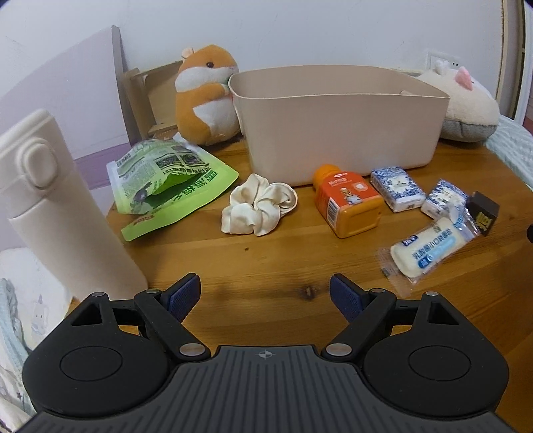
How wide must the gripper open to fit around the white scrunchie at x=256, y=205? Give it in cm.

7.0 centimeters

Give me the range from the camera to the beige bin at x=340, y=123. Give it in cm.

I'd estimate 23.3 centimeters.

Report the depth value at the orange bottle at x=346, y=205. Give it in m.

Close to 0.214 meters.

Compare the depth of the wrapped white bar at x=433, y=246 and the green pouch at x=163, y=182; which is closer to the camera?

The wrapped white bar.

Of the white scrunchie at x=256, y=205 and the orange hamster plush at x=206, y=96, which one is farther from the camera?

The orange hamster plush, by depth.

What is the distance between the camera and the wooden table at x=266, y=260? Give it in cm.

Depth: 22.5 centimeters.

